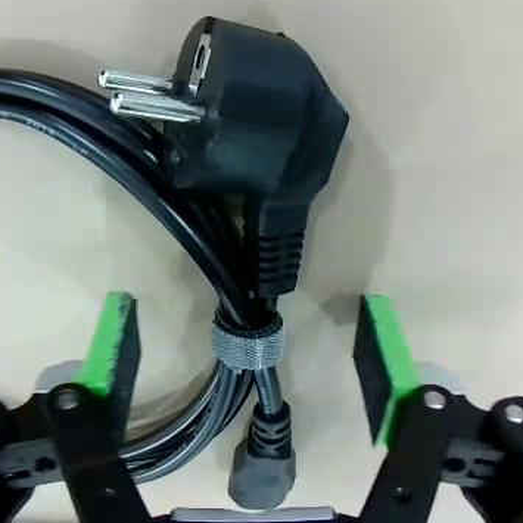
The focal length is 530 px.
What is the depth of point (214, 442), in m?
0.19
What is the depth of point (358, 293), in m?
0.15
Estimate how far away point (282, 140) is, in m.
0.11
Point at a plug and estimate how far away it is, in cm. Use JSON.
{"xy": [255, 121], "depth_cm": 10.4}
